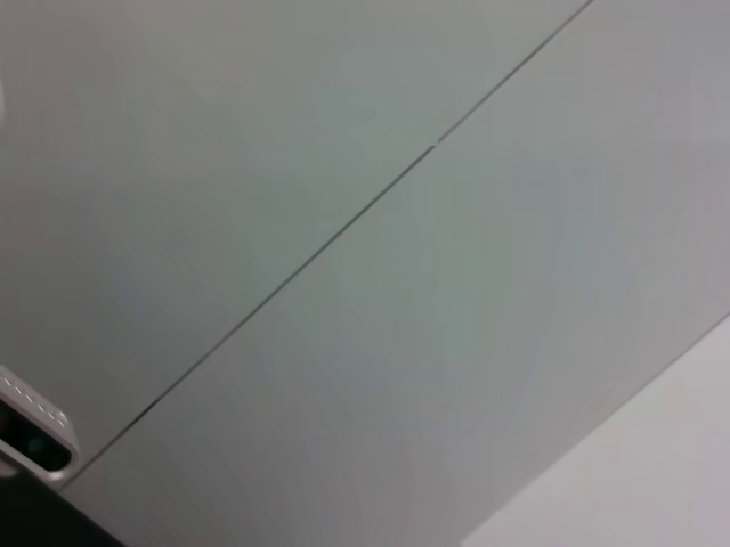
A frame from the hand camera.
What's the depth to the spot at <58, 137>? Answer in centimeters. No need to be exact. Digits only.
67
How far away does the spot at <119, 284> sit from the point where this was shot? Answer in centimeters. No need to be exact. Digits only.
71
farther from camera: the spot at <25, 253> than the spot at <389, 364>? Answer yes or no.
no
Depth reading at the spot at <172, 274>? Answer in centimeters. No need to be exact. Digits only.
72
